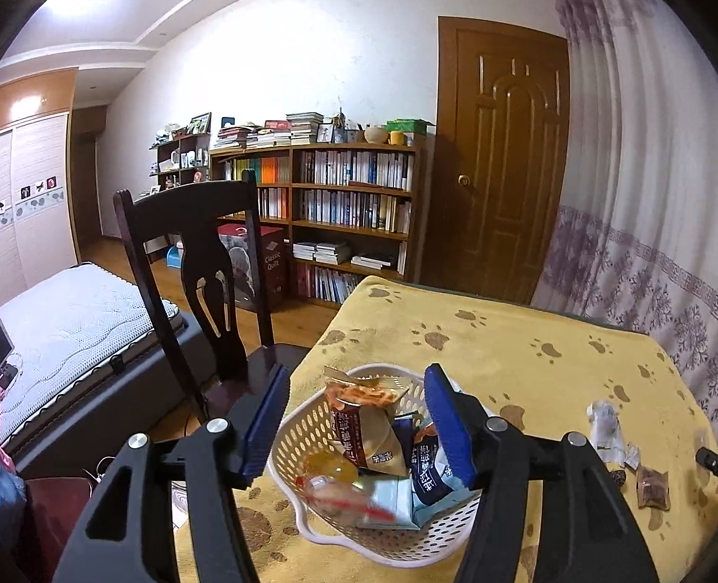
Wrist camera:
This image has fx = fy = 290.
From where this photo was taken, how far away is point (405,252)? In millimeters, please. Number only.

1695

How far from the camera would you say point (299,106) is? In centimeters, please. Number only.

174.3

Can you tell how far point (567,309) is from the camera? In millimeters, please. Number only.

1226

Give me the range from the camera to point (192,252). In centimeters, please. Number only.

58.8

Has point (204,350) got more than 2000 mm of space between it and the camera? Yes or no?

no

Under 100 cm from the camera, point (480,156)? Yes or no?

no

